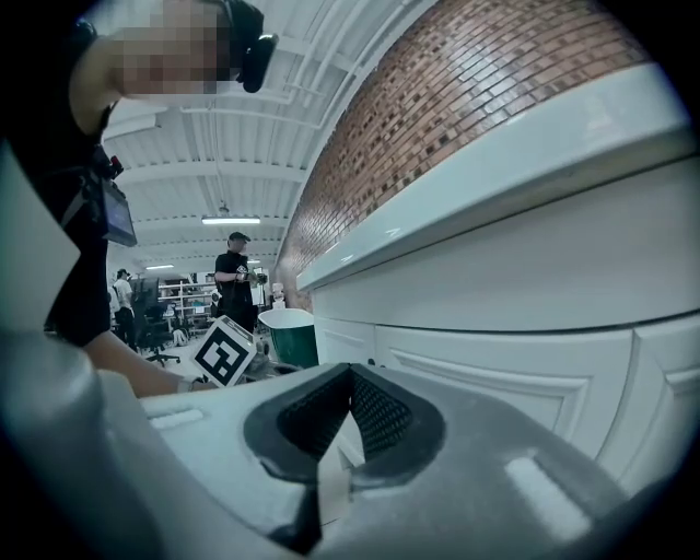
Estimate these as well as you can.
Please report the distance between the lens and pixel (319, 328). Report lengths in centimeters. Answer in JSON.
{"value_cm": 51.4}
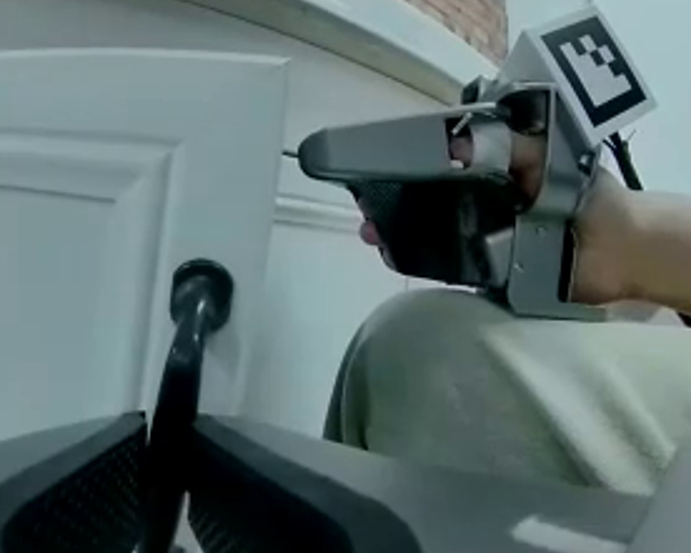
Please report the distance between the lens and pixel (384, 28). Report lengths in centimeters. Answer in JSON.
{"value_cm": 28.1}
